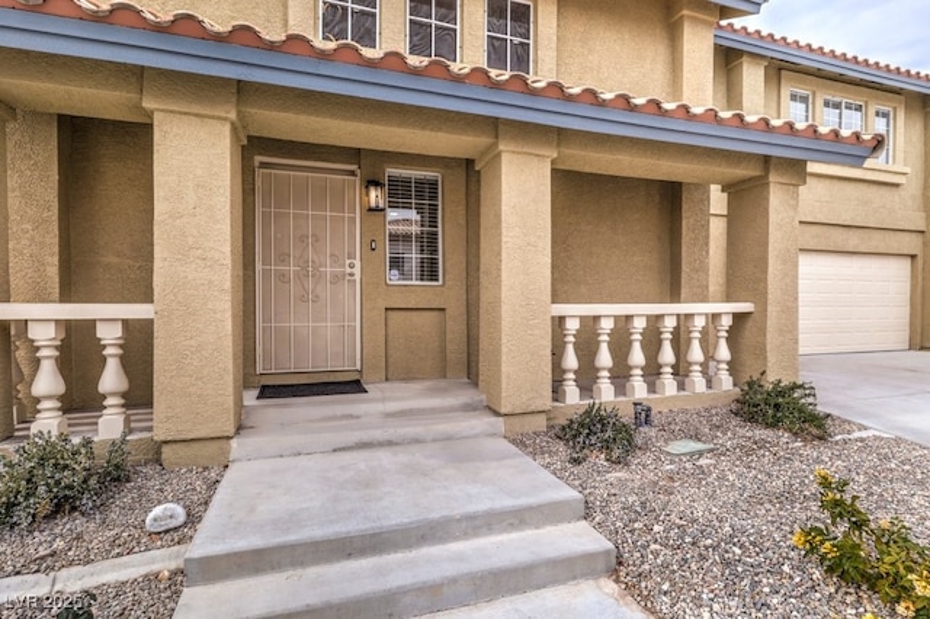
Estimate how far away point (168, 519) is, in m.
3.004
